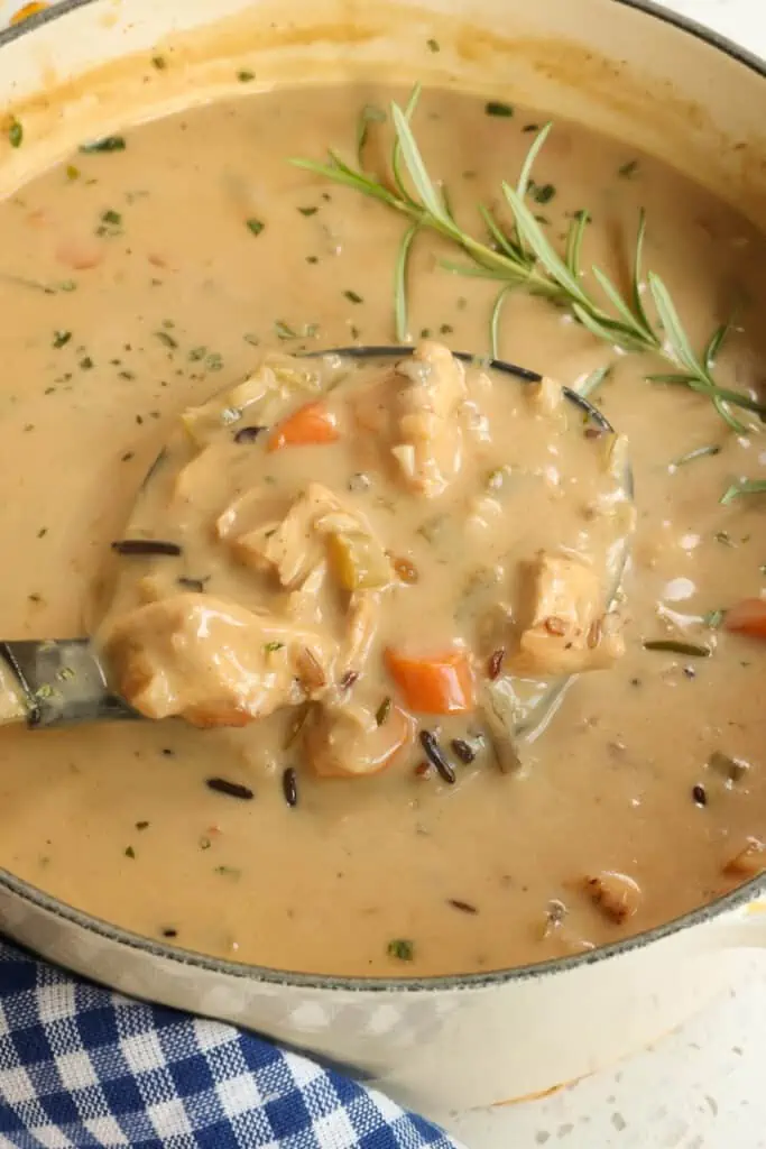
The length of the rosemary leaf at (417, 166) is what in metres? Reply in plain English.
It's about 0.028 m long.
Compute the depth of the diced carrot at (367, 750) in camera coordinates. I need it in metres. Reply in plain English.
Looks like 0.346 m.
Let's figure out how wide the chicken chunk at (212, 662) is. I need it in metres. Reply in plain English.
I'd put it at 0.022 m.
Need to know how long the chicken chunk at (212, 662) is before moving on. I need it in metres. Reply in plain English.
That's around 0.039 m.
How long is the diced carrot at (367, 750), as best you can tell in metres? Reply in plain English.
It's 0.019 m long.
Which has the larger depth value, the chicken chunk at (212, 662) or the rosemary leaf at (417, 166)? Reply in plain English.
The rosemary leaf is deeper.
